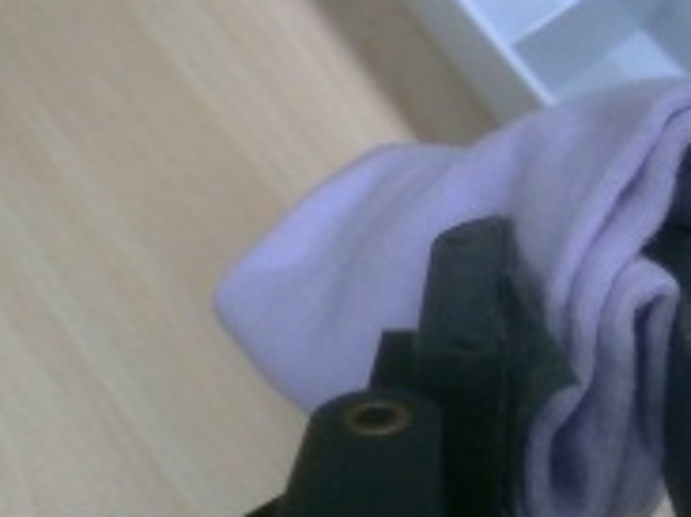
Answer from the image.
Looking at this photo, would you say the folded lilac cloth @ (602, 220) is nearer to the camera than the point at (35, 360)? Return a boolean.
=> True
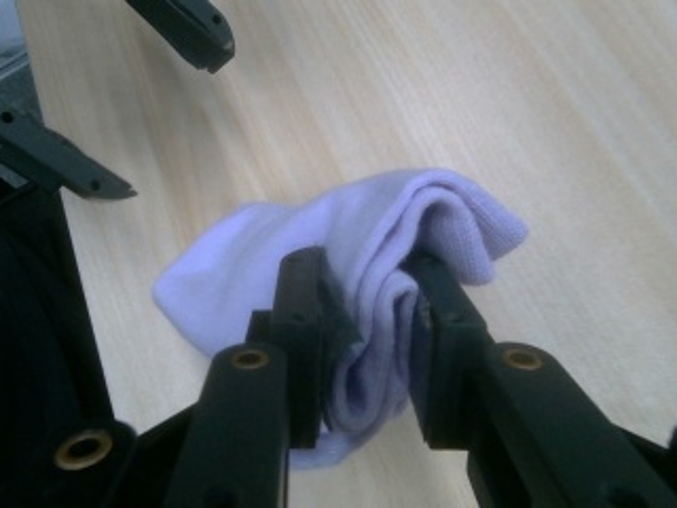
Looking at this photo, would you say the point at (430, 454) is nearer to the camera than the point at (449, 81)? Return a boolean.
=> True
